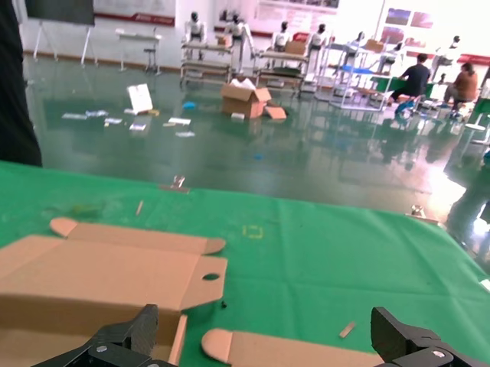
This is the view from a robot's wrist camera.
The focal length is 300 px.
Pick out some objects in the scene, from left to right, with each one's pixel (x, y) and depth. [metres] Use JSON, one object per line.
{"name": "open brown cardboard box", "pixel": [56, 294], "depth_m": 0.345}
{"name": "small cardboard scrap", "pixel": [66, 228], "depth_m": 0.524}
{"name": "small cardboard scrap", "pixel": [140, 97], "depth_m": 3.813}
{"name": "white humanoid robot", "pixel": [195, 29], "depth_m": 5.666}
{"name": "small cardboard scrap", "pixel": [236, 349], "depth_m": 0.363}
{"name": "white humanoid robot", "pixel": [240, 32], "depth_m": 5.554}
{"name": "open brown cardboard box", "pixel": [251, 103], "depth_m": 4.117}
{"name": "small cardboard scrap", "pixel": [276, 113], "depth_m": 4.515}
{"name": "white humanoid robot", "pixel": [279, 40], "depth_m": 5.514}
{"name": "open brown cardboard box", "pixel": [295, 47], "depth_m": 5.469}
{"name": "white humanoid robot", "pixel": [317, 40], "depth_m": 5.522}
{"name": "small cardboard scrap", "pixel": [346, 331], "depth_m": 0.405}
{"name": "open brown cardboard box", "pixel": [373, 45], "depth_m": 5.297}
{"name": "white humanoid robot", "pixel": [387, 61], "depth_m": 5.413}
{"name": "white humanoid robot", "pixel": [445, 57], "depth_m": 5.582}

